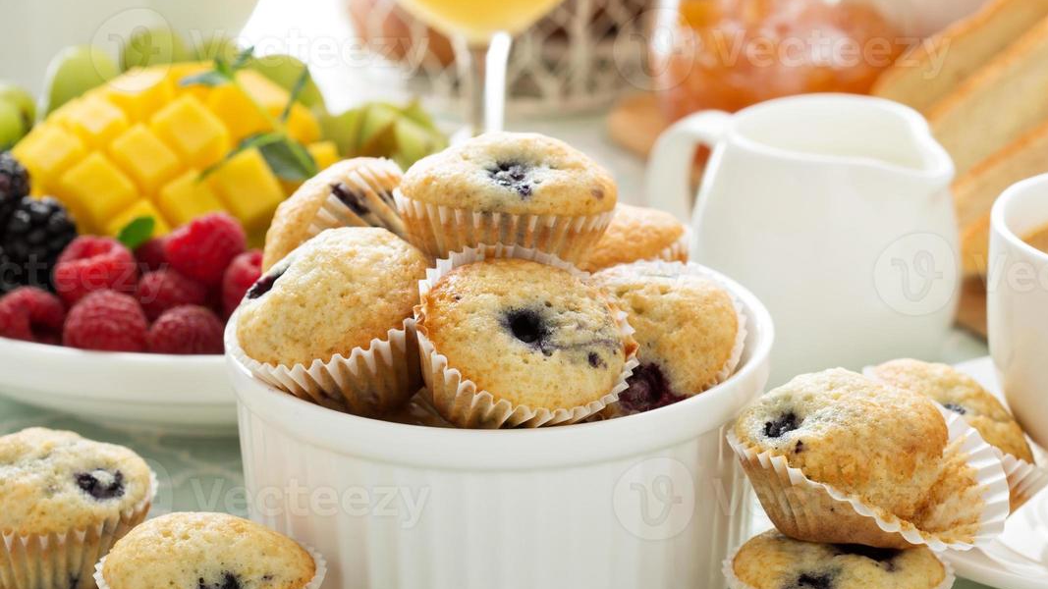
Q1. what is distance of the paper muffin liner near (865,516) to the camera
No need to be exact.
A1. Somewhere near 19 inches.

Q2. Could you tell me how far apart the white ceramic ramekin near (509,518) and the paper muffin liner near (865,516) really are? No need to be exact.
A2. About 3 inches.

Q3. distance from camera to the white ceramic ramekin near (509,518)? No need to be exact.
A3. It's about 19 inches away.

Q4. Give me the range from the camera to the spot at pixel (560,547). No need to be exact.
A4. Maybe 19 inches.

Q5. Check whether the distance from the camera to the spot at pixel (895,416) exceeds 50 inches.
A5. no

Q6. Estimate the distance between the camera and the spot at pixel (854,552). No need to be exact.
A6. I'd estimate 19 inches.

